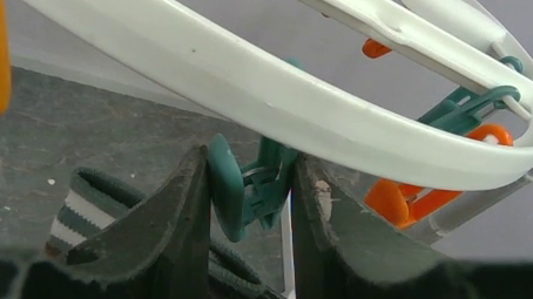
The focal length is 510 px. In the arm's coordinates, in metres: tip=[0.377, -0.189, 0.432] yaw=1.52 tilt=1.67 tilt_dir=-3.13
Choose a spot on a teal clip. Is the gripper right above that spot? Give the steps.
Teal clip: at (453, 115)
Going straight down, the gripper lands: below the picture
Error right in the picture ≈ 0.096 m
Error up in the picture ≈ 0.057 m
Picture right, in the arm's axes = (cos(yaw), sin(yaw)) = (cos(1.52), sin(1.52)) = (0.051, 0.999)
Picture up, in the arm's axes = (-sin(yaw), cos(yaw)) = (-0.999, 0.051)
Move = error right × picture right + error up × picture up = 0.096 × (0.051, 0.999) + 0.057 × (-0.999, 0.051) = (-0.052, 0.099) m
Goal = tip + move = (0.377, -0.189) + (-0.052, 0.099) = (0.325, -0.090) m
Length of the move = √((-0.052)² + 0.099²) = 0.112 m
Lined up (within 0.02 m)? 0.112 ≥ 0.02, so no
